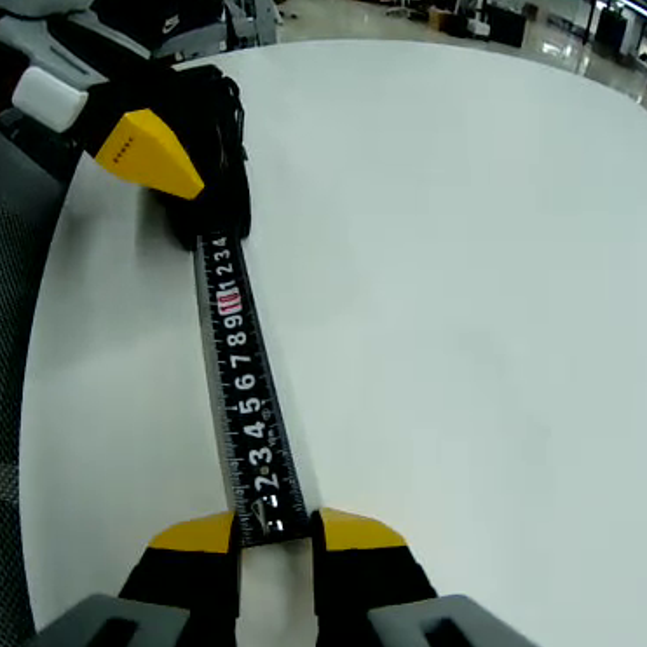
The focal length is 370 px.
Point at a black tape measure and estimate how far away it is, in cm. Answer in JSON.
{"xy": [257, 456], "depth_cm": 12.1}
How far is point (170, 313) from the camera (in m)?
0.177
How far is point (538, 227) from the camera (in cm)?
19.2
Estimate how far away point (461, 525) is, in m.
0.117
